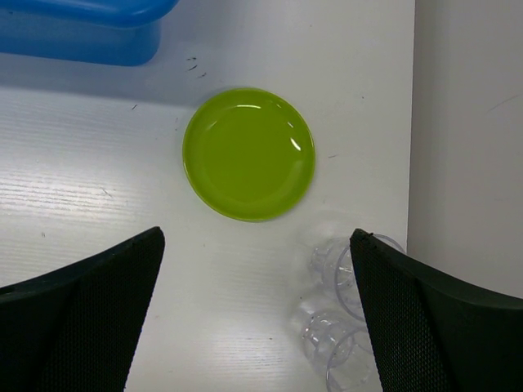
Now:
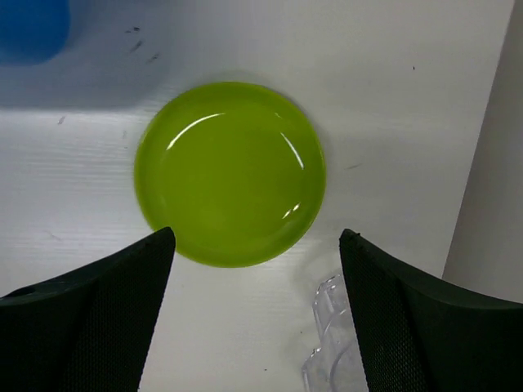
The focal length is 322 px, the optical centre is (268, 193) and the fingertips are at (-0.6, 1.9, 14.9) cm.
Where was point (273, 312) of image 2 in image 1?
[277, 274]
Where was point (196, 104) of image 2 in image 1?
[228, 101]
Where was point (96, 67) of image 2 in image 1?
[165, 78]
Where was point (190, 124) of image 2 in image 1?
[224, 114]
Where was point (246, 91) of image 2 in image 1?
[262, 95]
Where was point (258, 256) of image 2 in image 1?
[265, 214]
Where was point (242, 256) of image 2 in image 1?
[253, 213]
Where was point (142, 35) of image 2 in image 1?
[197, 62]
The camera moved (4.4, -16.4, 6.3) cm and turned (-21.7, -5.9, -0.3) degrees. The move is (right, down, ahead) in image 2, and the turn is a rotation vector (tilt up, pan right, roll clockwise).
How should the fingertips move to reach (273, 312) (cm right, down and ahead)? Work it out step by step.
Match in image 1: (277, 274)
Lens distortion: small
Corrected for the turn = (277, 274) rotated by (21.7, 5.9, 0.3) degrees = (310, 150)
Parallax in y = 150 − 312 = -162 px
Pixels from centre = 150 − 193 = -43 px
Depth = (focal length × move down − pixels from centre × move ahead) / parallax = (322 × (-16.4) − (-43) × 6.3) / (-162) = (-5280.8 − (-270.9)) / (-162) = -5009.9 / (-162) = 30.9 cm
Right of the camera = (x − centre x) × depth / focal length = (273 − 268) × 30.9 / 322 = 0.5 cm
Down from the camera = (y − centre y) × depth / focal length = (312 − 193) × 30.9 / 322 = 11.4 cm
Offset = (right, down, depth) − fingertips = (0.5, 11.4, 30.9) − (-0.6, 1.9, 14.9) = (1.1, 9.5, 16.0) cm
Between the fingers? no
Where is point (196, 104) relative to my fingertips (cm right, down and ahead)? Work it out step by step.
Match in image 1: (228, 101)
Lens distortion: small
Corrected for the turn = (228, 101) rotated by (21.7, 5.9, 0.3) degrees = (258, -54)
Parallax in y = -54 − 104 = -158 px
Pixels from centre = -54 − 193 = -247 px
Depth = (focal length × move down − pixels from centre × move ahead) / parallax = (322 × (-16.4) − (-247) × 6.3) / (-158) = (-5280.8 − (-1556.1)) / (-158) = -3724.7 / (-158) = 23.6 cm
Right of the camera = (x − centre x) × depth / focal length = (196 − 268) × 23.6 / 322 = -5.3 cm
Down from the camera = (y − centre y) × depth / focal length = (104 − 193) × 23.6 / 322 = -6.5 cm
Offset = (right, down, depth) − fingertips = (-5.3, -6.5, 23.6) − (-0.6, 1.9, 14.9) = (-4.7, -8.4, 8.7) cm
Between the fingers? no
